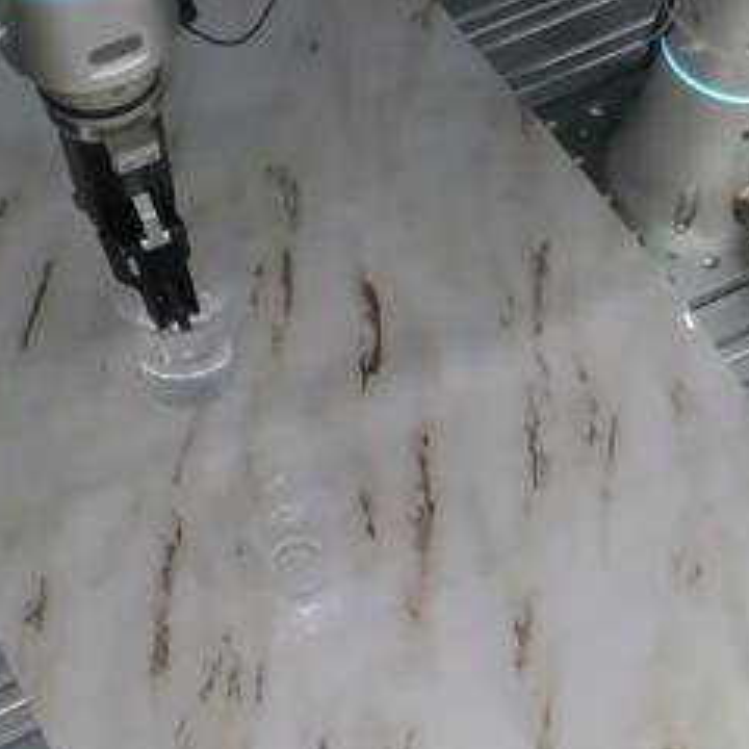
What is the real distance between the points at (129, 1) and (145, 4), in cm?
1.3
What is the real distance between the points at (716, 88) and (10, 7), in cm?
57.8
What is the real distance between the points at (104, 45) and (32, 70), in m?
0.045
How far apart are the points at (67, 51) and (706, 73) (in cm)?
54.1
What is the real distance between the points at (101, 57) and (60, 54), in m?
0.020
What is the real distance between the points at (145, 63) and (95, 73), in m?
0.028
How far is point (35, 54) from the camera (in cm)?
72.2
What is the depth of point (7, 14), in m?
0.703
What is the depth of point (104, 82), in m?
0.739
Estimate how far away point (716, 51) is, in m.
1.048
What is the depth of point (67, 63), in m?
0.723
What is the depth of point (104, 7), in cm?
69.9
